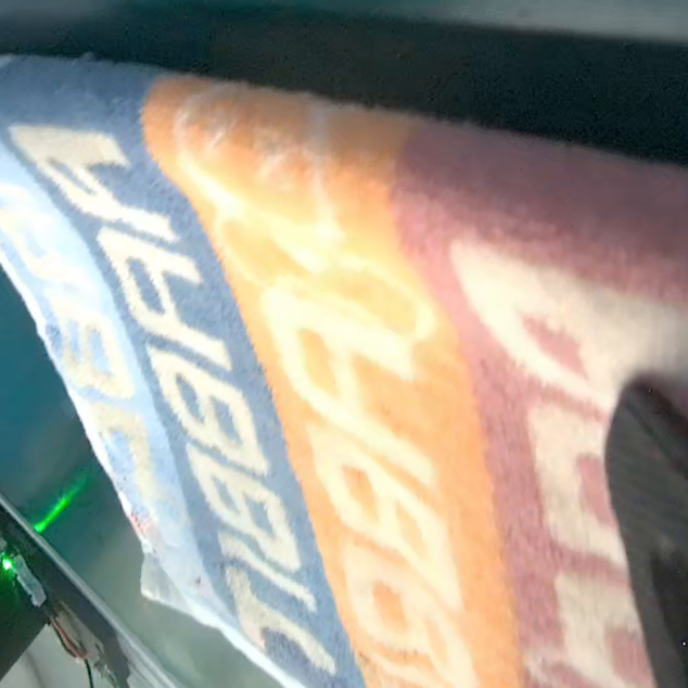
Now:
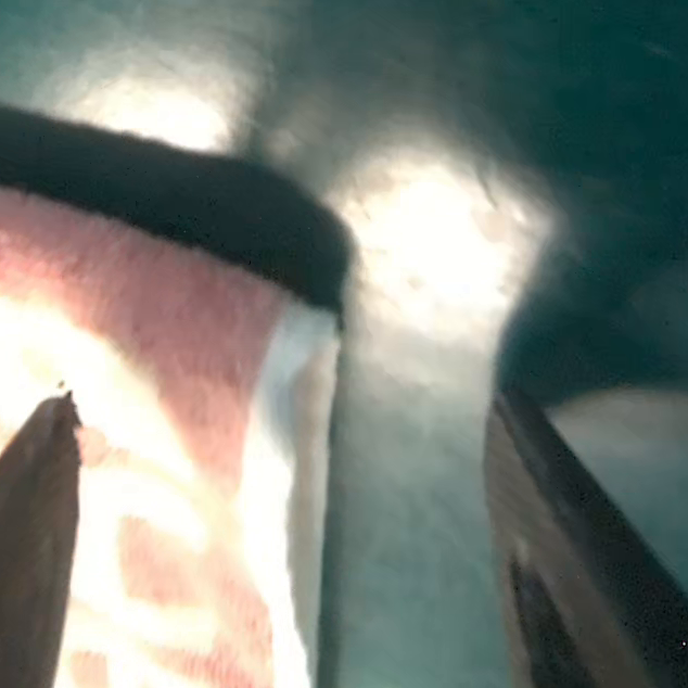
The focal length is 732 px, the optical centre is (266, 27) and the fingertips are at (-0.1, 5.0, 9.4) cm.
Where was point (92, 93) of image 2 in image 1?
[660, 8]
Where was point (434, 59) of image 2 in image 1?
out of view
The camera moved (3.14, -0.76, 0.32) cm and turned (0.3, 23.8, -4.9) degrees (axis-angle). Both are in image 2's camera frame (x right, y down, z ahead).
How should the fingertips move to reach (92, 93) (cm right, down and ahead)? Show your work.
Match in image 1: (660, 8)
Lens distortion: small
Without the rotation = (660, 8) rotated by (-0.3, -23.8, 4.9) degrees = (324, 31)
Shift in x = 324 − 92 = 232 px
Pixels from centre = 324 − 266 = 58 px
Depth = (focal length × move right − pixels from centre × move ahead) / shift = (732 × 3.14 − 58 × 0.32) / 232 = (2298.48 − 18.56) / 232 = 2279.92 / 232 = 9.8 cm
Right of the camera = (x − centre x) × depth / focal length = (92 − 266) × 9.8 / 732 = -2.3 cm
Down from the camera = (y − centre y) × depth / focal length = (93 − 27) × 9.8 / 732 = 0.9 cm
Offset = (right, down, depth) − fingertips = (-2.3, 0.9, 9.8) − (-0.1, 5.0, 9.4) = (-2.2, -4.1, 0.4) cm
If I closed now, would that point be between the fingertips? no
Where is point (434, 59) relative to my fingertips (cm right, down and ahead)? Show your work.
Match in image 1: out of view, so can't triangulate
Estimated depth ≈ 8.1 cm
Right of the camera = (x − centre x) × depth / focal length = (434 − 266) × 8.1 / 732 = 1.9 cm
Down from the camera = (y − centre y) × depth / focal length = (59 − 27) × 8.1 / 732 = 0.4 cm
Offset = (right, down, depth) − fingertips = (1.9, 0.4, 8.1) − (-0.1, 5.0, 9.4) = (2.0, -4.6, -1.3) cm
If I closed now, would that point be between the fingertips? no
